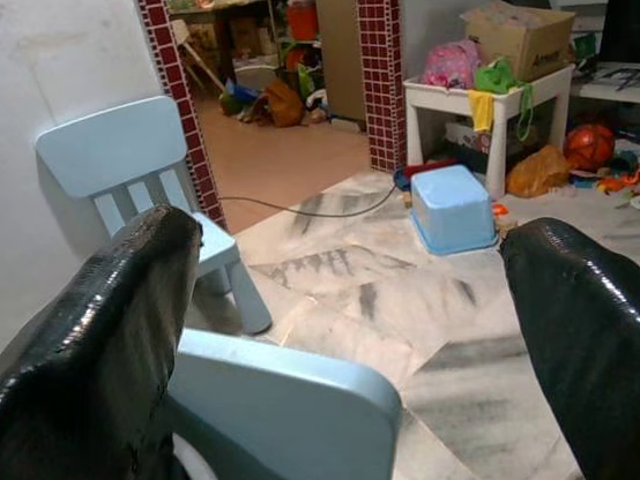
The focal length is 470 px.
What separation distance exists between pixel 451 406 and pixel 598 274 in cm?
105.0

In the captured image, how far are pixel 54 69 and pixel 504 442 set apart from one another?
1308 millimetres

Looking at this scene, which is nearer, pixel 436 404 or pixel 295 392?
pixel 295 392

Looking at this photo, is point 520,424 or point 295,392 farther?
point 520,424

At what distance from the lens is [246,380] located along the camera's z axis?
0.365 metres

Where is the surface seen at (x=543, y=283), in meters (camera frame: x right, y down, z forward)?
(0.040, 0.008, 0.085)

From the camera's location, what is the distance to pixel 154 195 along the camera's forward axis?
1.312 metres

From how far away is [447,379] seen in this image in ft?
3.582

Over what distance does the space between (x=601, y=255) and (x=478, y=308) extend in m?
1.253

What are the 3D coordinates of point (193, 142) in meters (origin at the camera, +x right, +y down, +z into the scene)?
(-0.369, -0.284, 1.359)

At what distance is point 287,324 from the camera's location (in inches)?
51.58

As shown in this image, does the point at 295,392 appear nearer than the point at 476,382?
Yes

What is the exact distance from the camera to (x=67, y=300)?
66mm

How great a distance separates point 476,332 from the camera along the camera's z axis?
1.193m

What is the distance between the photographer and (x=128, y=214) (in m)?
1.290

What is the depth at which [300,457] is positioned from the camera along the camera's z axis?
377 millimetres

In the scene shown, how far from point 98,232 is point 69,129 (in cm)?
29.2

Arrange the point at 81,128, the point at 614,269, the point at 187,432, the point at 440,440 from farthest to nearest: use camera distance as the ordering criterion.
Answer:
the point at 81,128 > the point at 440,440 > the point at 187,432 > the point at 614,269

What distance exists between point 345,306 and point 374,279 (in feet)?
0.455

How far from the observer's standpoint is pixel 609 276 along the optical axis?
0.073 meters

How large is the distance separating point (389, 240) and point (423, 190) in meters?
0.200

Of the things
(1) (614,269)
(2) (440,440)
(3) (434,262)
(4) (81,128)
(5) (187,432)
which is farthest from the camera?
(3) (434,262)

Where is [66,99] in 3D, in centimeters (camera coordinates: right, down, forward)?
(-63.3, -35.0, 115.3)
